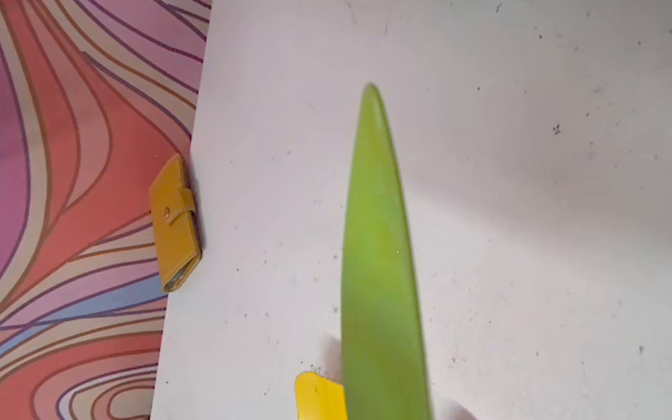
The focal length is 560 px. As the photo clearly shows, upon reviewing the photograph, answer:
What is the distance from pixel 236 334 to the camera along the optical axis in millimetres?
491

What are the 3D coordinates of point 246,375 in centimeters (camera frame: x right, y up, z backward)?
(-6.5, -12.3, -47.4)

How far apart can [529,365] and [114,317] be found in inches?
20.45

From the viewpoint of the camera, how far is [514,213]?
0.26m

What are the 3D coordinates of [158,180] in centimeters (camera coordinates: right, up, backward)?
(-16.8, 2.8, -61.2)

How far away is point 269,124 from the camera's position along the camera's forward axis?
467 mm

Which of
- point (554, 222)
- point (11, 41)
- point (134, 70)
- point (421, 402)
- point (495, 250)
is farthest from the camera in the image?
point (134, 70)

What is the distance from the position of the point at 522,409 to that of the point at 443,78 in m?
0.17

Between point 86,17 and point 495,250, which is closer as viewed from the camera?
point 495,250

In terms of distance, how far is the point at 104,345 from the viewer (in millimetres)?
665

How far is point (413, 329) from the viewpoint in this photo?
0.336 feet

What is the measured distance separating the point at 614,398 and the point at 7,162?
1.804 feet

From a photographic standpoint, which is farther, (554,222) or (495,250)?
(495,250)

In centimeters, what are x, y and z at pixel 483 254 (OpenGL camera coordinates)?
(7.6, -2.1, -27.6)

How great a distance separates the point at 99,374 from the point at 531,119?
572mm

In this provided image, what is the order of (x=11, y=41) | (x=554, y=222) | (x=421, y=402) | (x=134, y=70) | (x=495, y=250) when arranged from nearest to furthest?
(x=421, y=402)
(x=554, y=222)
(x=495, y=250)
(x=11, y=41)
(x=134, y=70)

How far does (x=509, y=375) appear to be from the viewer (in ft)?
0.85

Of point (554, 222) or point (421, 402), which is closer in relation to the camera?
point (421, 402)

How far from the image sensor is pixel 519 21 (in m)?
0.26

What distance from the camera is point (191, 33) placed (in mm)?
622

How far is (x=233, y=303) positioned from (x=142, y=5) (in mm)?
291

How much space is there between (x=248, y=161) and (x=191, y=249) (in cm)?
10.6

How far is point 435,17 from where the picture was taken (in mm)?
314
